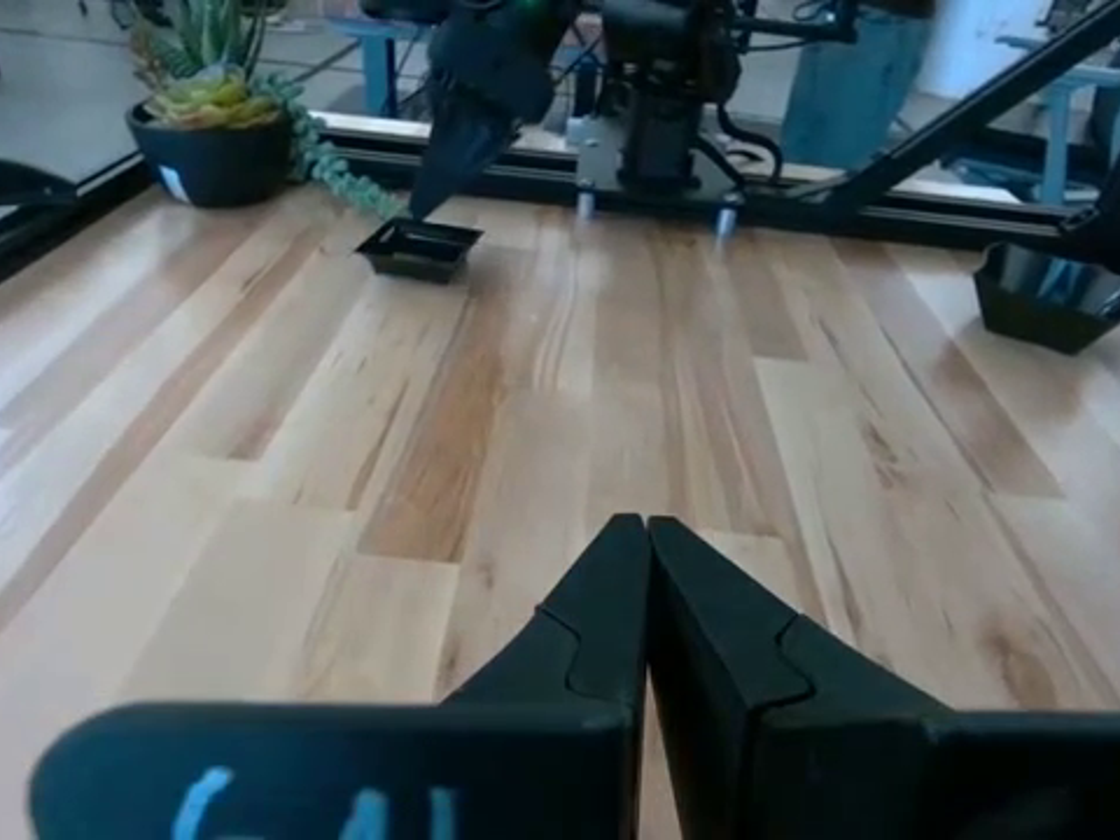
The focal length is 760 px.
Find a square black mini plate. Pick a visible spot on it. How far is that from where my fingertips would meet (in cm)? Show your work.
Where the fingertips would meet: at (656, 560), depth ≈ 11.0 cm
Square black mini plate: at (411, 248), depth ≈ 46.7 cm
Ahead = object depth − fingertip depth = 46.7 − 11.0 = 35.7 cm
Right of the fingertips ≈ -11.8 cm
Down from the fingertips ≈ -13.0 cm
Straight-line distance = √(ahead² + right² + down²) = √(35.7² + (-11.8)² + (-13.0)²) = 39.8 cm
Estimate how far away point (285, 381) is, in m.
0.358
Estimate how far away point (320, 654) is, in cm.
23.8
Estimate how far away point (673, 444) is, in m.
0.347
